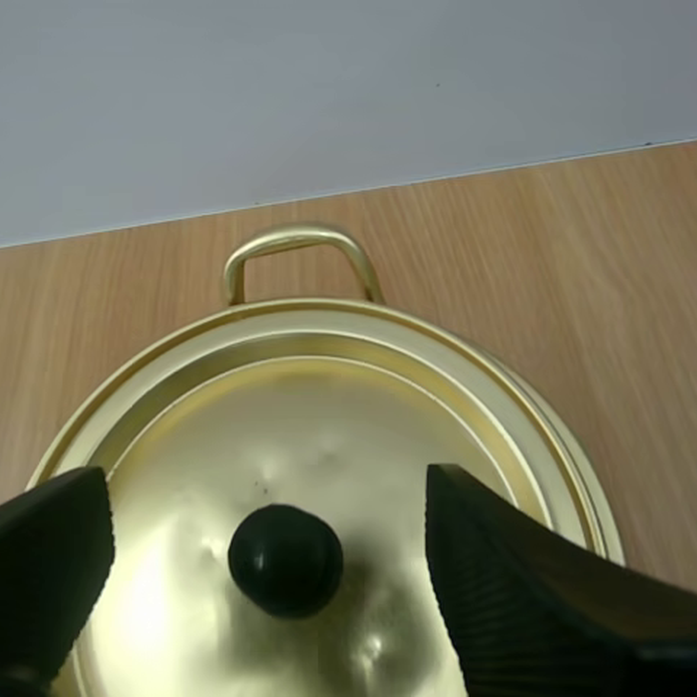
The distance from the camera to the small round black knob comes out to 14 cm.
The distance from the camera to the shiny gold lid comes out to 18 cm.
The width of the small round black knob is 3 cm.
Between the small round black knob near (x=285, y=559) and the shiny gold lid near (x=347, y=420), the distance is 5 cm.
